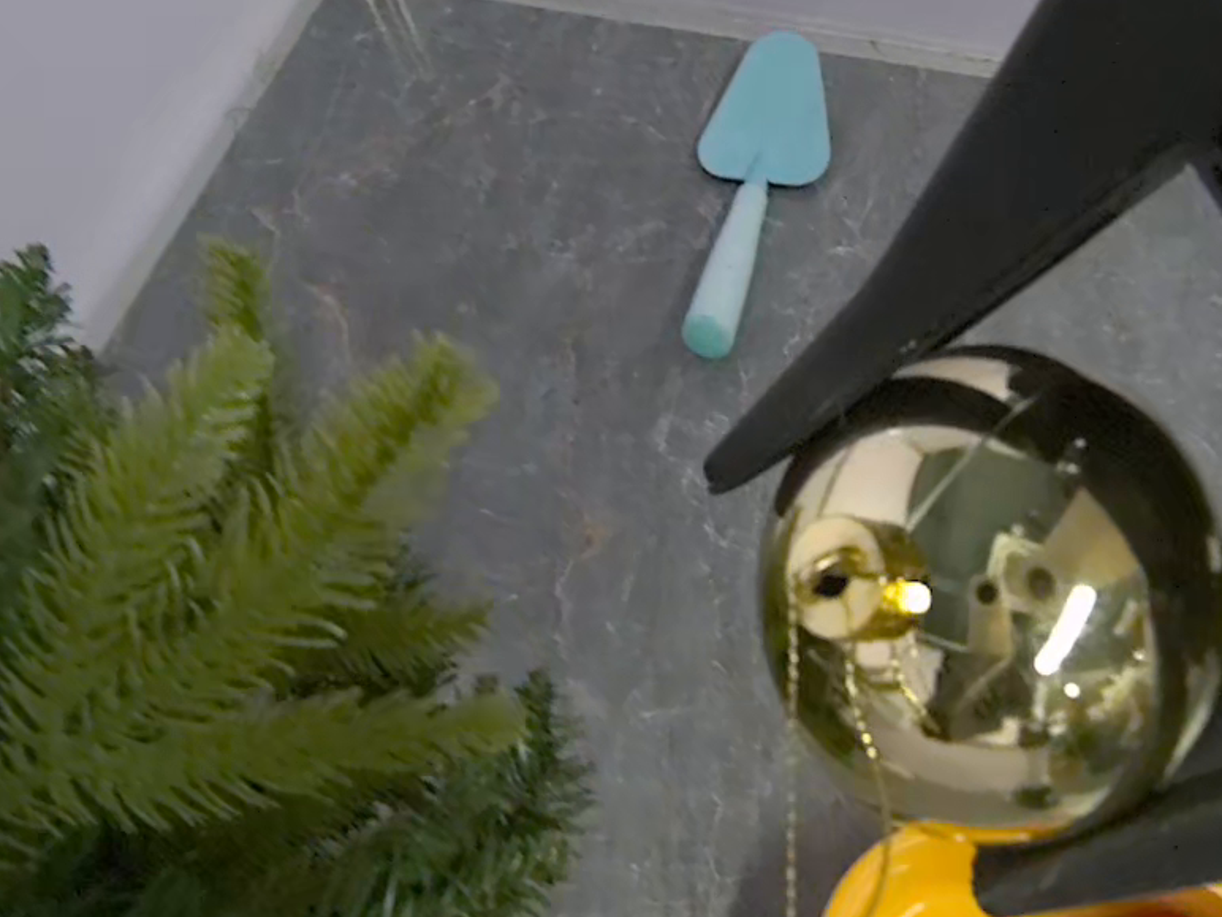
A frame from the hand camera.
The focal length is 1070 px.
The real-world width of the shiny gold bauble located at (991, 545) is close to 4.8 centimetres.
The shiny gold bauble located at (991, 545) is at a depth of 11.0 centimetres.
